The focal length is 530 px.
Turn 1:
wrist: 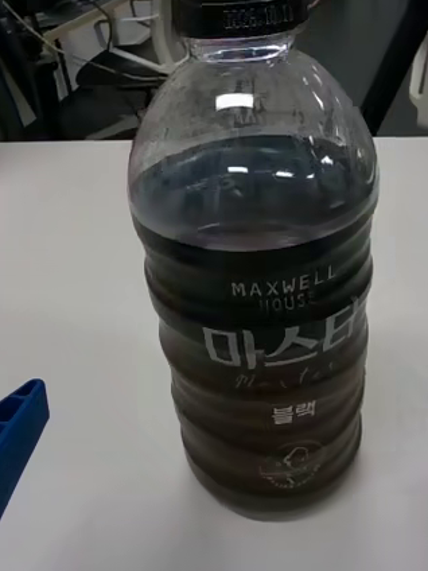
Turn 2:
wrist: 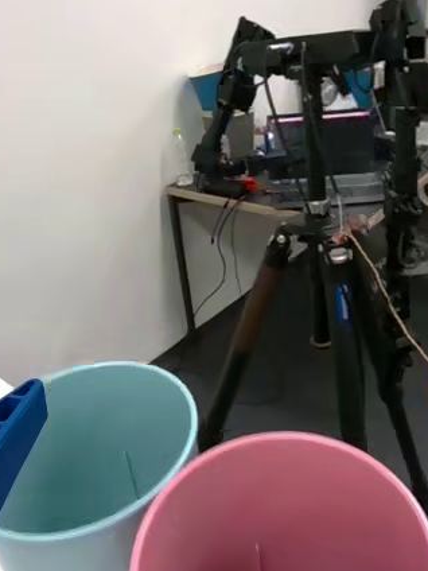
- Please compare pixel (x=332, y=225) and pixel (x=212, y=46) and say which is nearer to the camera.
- Pixel (x=332, y=225) is in front.
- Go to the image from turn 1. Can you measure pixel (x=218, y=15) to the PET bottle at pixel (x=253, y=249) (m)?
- I'd say 0.051 meters.
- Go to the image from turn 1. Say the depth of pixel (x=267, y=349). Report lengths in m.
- Around 0.139 meters.
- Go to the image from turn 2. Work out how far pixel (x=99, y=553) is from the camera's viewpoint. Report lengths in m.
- I'd estimate 0.332 meters.
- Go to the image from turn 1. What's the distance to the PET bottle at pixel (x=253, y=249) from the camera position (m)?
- About 0.121 meters from the camera.
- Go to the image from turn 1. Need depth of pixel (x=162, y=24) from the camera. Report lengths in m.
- About 2.119 meters from the camera.
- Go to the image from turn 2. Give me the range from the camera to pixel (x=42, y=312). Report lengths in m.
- It's 1.701 meters away.
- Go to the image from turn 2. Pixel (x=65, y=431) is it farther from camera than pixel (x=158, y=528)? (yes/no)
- Yes.
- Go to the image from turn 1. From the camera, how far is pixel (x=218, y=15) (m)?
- It's about 0.106 meters away.
